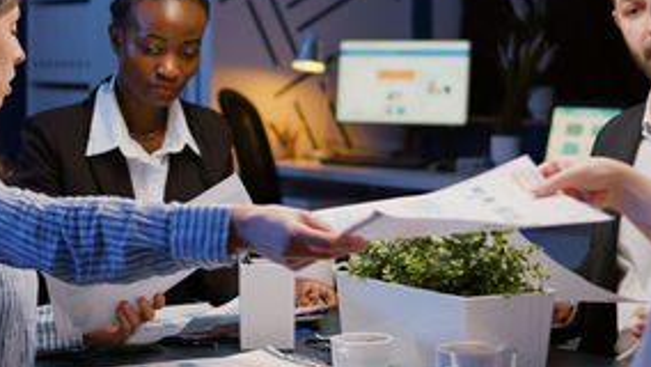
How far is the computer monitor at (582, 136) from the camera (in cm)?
491.0
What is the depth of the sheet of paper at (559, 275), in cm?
198.4
